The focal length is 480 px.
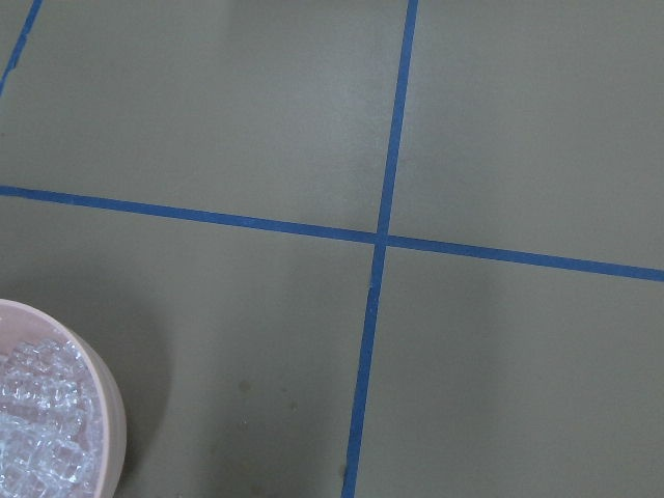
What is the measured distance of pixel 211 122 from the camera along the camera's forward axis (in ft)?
1.53

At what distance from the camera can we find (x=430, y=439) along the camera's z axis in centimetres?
38.0

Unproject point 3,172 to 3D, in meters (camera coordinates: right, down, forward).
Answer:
(-0.317, -0.072, 0.460)

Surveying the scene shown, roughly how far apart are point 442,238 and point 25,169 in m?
0.40

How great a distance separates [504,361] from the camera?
39.5 centimetres

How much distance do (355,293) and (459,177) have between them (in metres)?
0.14

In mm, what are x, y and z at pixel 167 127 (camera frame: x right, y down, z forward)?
(-161, -117, 468)

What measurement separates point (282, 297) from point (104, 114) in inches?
10.21

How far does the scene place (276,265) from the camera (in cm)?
42.5

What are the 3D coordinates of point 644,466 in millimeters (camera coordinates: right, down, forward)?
(242, 170, 370)

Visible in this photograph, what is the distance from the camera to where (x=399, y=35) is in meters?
0.49

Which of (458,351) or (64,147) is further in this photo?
(64,147)

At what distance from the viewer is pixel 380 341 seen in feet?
1.32

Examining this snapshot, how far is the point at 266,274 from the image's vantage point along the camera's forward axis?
423 millimetres

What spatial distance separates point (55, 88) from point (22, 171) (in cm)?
9.3

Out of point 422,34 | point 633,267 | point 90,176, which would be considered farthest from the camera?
point 422,34

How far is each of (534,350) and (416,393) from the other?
105 millimetres

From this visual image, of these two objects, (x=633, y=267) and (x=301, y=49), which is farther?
(x=301, y=49)

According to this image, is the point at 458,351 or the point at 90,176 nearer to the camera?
the point at 458,351

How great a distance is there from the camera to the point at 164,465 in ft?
1.25

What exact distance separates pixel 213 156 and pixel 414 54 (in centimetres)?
22.4

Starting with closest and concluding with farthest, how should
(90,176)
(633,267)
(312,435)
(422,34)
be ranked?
1. (312,435)
2. (633,267)
3. (90,176)
4. (422,34)

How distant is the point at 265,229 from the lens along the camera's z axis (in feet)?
1.43
